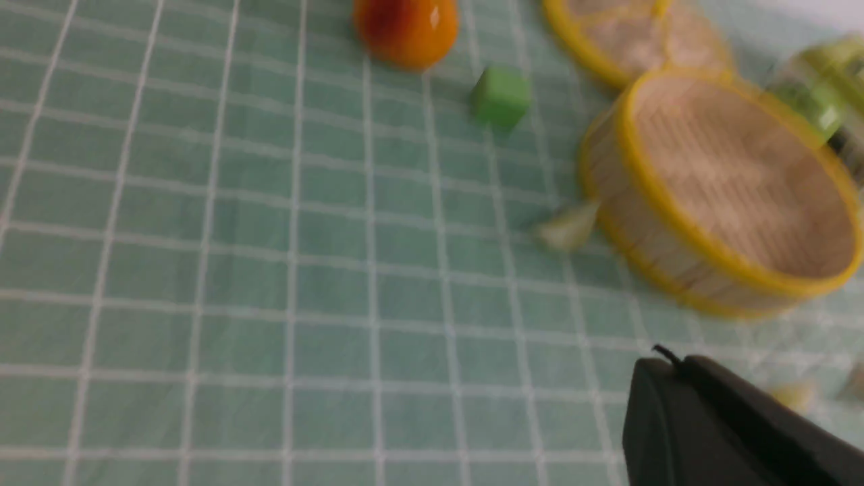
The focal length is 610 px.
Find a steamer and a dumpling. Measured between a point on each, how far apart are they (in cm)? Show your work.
Steamer: pixel (648, 223), depth ≈ 43.4 cm
Dumpling: pixel (566, 227), depth ≈ 45.4 cm
Gap in the image plane ≈ 5.4 cm
Depth gap = 45.4 - 43.4 = 2.0 cm
Straight-line distance = √(gap in the image plane² + depth gap²) = √(5.4² + 2.0²) = 5.8 cm
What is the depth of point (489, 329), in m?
0.400
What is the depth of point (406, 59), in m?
0.462
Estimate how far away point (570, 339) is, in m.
0.419
